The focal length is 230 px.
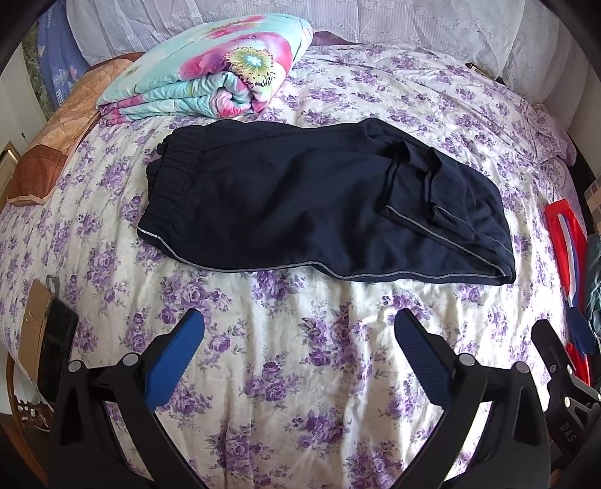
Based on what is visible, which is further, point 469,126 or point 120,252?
point 469,126

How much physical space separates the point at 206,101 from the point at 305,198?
260 mm

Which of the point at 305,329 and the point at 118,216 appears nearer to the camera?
the point at 305,329

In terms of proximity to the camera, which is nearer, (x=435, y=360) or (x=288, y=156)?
(x=435, y=360)

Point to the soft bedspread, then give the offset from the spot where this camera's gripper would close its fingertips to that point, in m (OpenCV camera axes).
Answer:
(300, 376), offset (0.002, 0.086, 0.060)

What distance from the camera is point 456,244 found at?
0.777 feet

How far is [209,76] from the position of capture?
28.8 cm

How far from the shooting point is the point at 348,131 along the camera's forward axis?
0.283 metres

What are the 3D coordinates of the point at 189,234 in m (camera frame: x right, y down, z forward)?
(-0.116, -0.012, 0.226)

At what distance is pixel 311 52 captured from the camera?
47.5 centimetres

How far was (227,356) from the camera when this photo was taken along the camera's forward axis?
189mm

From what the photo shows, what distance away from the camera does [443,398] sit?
55 millimetres

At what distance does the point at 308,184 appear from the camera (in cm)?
25.8

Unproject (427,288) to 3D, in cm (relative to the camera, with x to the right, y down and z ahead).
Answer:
(14.9, 4.9, 23.5)

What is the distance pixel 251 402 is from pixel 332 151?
299mm

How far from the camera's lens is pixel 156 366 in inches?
2.46

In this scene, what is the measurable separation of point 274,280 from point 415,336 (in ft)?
0.538

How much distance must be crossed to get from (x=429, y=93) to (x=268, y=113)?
415mm

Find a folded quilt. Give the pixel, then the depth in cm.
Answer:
[210,71], 27.4 cm
